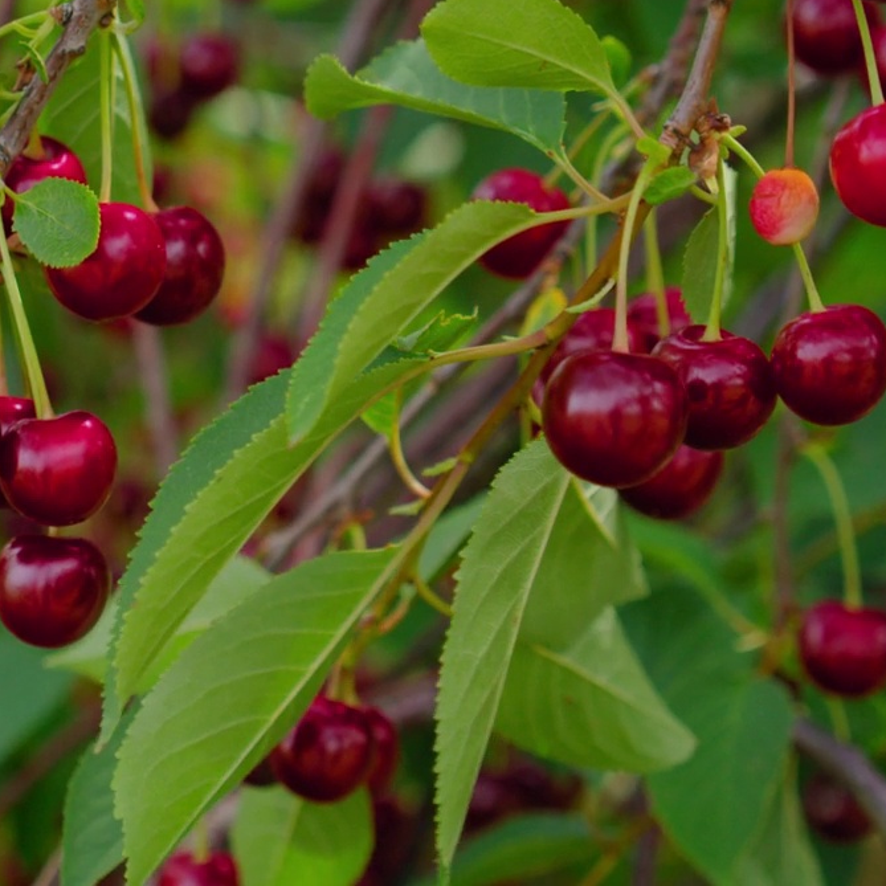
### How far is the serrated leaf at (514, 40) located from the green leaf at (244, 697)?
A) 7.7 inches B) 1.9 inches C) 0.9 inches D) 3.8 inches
D

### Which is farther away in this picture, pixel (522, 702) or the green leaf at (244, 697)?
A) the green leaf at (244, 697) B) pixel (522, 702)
B

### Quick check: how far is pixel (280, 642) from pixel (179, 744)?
0.8 inches

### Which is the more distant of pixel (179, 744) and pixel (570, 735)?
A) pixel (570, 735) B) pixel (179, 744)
A

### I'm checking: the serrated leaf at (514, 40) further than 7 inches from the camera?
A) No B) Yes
B

